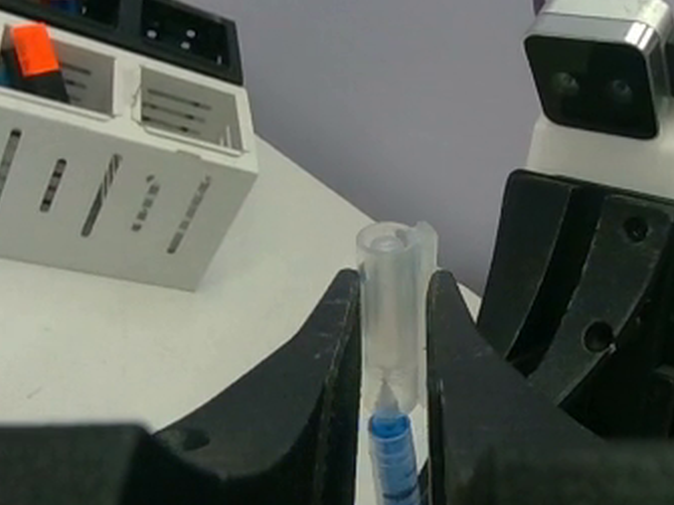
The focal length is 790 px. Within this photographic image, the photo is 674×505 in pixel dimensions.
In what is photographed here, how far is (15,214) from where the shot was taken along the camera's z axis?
55.4cm

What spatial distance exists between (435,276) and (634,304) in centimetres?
9.8

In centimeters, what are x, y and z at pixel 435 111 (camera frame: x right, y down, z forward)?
(10.2, -14.6, 80.0)

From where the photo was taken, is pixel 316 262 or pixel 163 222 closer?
pixel 163 222

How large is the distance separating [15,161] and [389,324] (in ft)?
1.456

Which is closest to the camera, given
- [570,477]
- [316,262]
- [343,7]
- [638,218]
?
[570,477]

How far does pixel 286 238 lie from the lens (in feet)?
2.434

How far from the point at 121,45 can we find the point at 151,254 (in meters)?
0.159

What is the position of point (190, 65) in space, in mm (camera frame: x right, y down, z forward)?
(-114, -147, 621)

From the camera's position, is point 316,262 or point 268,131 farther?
point 268,131

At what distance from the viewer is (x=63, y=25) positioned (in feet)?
1.932

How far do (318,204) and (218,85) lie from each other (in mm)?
220

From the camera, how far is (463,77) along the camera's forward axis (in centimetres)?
77.3

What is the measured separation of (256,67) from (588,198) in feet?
2.243

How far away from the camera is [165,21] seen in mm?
676

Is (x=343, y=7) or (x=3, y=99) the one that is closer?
(x=3, y=99)

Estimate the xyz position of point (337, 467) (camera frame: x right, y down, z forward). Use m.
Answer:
(0.000, 0.026, 0.097)

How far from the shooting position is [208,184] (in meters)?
0.566

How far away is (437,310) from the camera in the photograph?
122mm

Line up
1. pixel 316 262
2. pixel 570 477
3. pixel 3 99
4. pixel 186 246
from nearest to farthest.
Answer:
pixel 570 477 → pixel 3 99 → pixel 186 246 → pixel 316 262

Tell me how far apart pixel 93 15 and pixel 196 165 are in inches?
7.97

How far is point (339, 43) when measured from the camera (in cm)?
81.6

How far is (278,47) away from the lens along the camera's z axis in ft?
2.787
